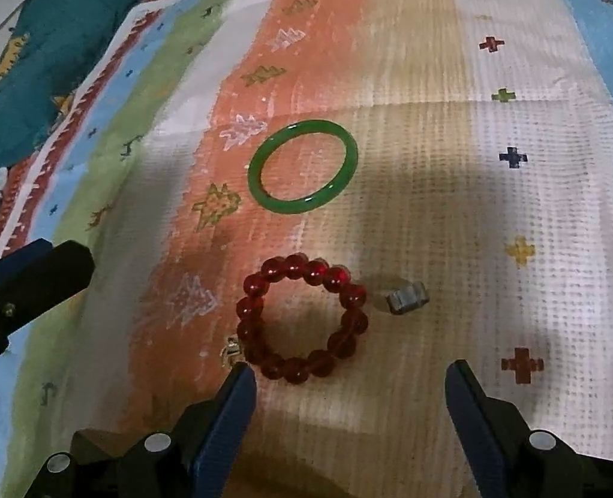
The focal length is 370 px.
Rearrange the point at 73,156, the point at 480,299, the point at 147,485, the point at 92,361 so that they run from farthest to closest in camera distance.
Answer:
1. the point at 73,156
2. the point at 92,361
3. the point at 480,299
4. the point at 147,485

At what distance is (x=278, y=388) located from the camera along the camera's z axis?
0.584 ft

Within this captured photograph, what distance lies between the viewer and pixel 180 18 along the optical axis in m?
0.484

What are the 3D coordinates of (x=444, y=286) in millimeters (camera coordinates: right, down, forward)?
(67, 18, 169)

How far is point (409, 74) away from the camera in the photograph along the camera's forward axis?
242mm

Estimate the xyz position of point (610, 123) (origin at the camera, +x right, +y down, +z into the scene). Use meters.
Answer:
(0.187, -0.087, 0.164)

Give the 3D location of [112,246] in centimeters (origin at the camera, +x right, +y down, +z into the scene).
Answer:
(-16.4, -0.5, 28.1)

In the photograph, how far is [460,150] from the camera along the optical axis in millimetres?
197

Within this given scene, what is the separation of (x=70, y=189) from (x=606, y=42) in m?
0.556

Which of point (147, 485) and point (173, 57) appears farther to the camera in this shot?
point (173, 57)

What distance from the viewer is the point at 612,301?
12.9 centimetres

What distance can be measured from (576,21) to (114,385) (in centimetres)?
46.7

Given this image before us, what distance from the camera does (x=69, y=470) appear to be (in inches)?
2.43

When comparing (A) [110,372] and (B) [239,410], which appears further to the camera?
(A) [110,372]

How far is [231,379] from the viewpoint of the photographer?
10.4cm

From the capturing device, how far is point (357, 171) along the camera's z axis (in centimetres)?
21.9

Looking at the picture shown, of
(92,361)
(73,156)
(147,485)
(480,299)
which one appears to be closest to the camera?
(147,485)

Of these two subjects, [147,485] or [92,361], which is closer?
[147,485]

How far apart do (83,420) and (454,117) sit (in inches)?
13.12

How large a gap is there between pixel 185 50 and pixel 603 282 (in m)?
0.487

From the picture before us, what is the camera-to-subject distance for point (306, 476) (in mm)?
153

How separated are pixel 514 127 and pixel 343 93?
12.5 centimetres

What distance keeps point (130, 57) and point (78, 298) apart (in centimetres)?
42.5
